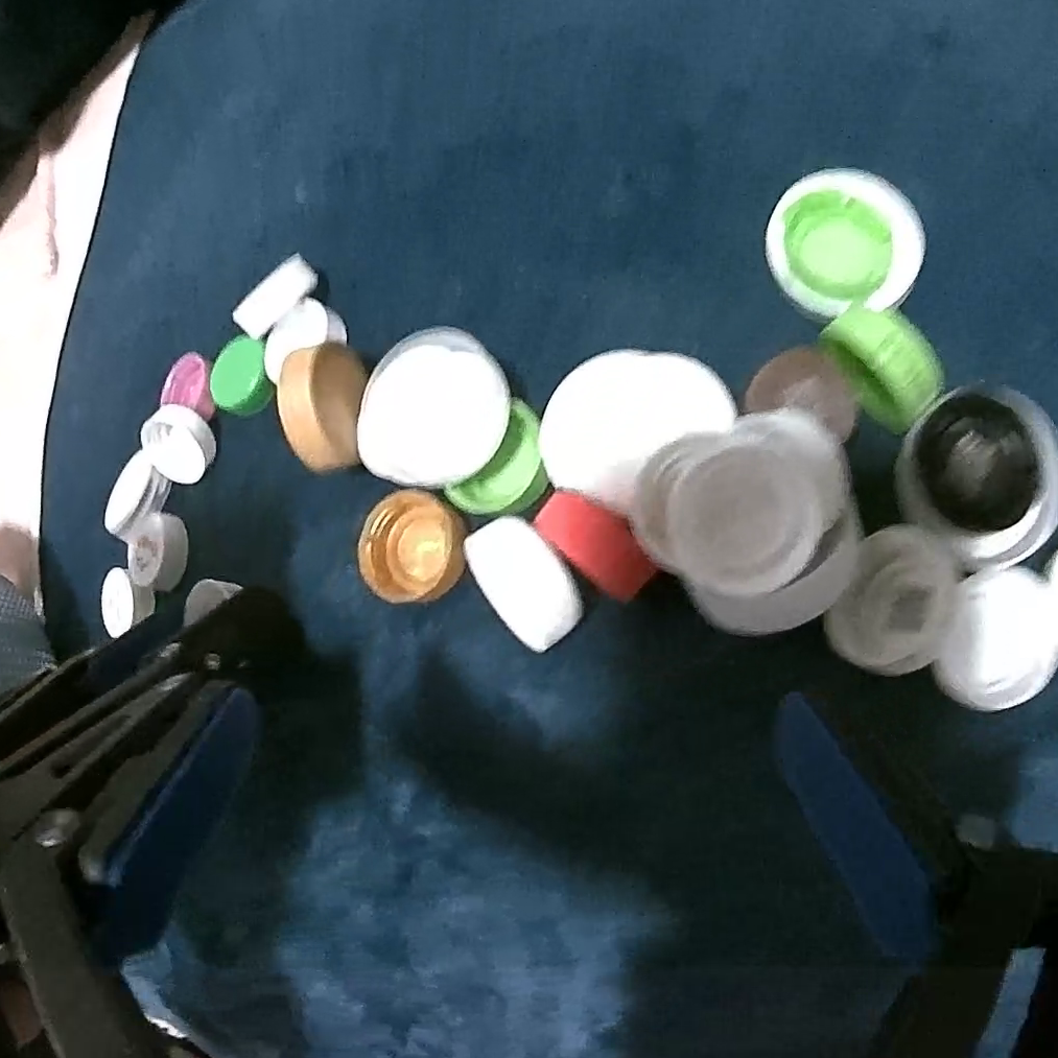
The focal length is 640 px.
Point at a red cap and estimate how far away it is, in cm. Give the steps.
Position in the image: (578, 527)
Edges: (551, 497), (644, 586)
Span in the image = sqrt((644 - 551)^2 + (586 - 497)^2) = 129 px
Physical span: about 3.0 cm
Distance from the camera = focal length * physical span / span in the image = 640 * 3.0 / 129 = 14.9 cm
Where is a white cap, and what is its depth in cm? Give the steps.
Position in the image: (514, 565)
Edges: (485, 525), (564, 635)
Span in the image = sqrt((564 - 485)^2 + (635 - 525)^2) = 135 px
Physical span: about 3.4 cm
Distance from the camera = focal length * physical span / span in the image = 640 * 3.4 / 135 = 16.1 cm
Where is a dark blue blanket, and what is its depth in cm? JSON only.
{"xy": [525, 918], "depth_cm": 16.2}
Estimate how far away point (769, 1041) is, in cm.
13.1
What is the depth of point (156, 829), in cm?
7.0
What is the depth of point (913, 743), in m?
0.129
